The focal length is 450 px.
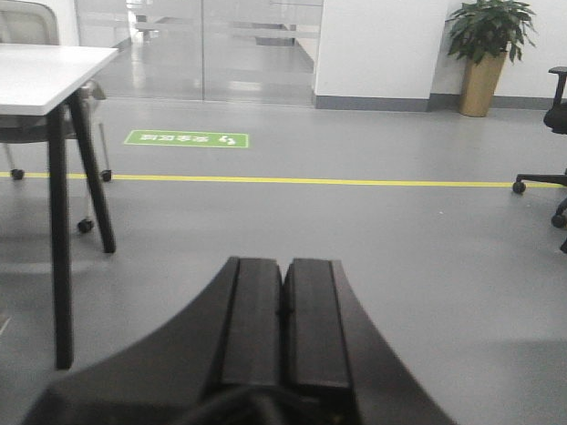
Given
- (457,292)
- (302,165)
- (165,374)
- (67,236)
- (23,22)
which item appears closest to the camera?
(165,374)

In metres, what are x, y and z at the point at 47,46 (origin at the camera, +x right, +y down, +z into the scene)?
(-0.756, -0.533, 1.423)

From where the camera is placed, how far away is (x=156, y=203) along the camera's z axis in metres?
2.11

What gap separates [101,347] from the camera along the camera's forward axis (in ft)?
4.28

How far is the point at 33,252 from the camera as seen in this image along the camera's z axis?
5.555ft

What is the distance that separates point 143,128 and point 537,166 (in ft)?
8.52

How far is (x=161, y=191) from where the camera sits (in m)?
2.23

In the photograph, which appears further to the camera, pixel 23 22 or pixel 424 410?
pixel 23 22

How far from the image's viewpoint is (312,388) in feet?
0.26

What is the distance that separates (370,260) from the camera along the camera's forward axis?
1798 millimetres

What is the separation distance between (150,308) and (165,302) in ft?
0.17

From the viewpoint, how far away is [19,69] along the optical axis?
1.09 m

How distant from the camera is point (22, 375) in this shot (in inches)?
47.28

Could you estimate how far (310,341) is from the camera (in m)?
0.09

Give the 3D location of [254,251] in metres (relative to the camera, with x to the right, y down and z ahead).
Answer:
(-0.113, 0.156, 1.805)

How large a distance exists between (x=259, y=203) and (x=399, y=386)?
6.916 feet

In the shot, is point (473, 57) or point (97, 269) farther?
point (473, 57)

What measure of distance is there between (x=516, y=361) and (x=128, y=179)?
1.87 meters

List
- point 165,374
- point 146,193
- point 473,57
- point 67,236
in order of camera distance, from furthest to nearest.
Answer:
point 473,57 > point 146,193 > point 67,236 > point 165,374

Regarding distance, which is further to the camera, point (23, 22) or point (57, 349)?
point (23, 22)

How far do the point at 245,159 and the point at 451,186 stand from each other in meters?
1.18

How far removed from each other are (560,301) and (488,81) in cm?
263.3

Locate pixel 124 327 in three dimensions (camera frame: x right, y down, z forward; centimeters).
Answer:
(-48.2, 34.8, 138.4)
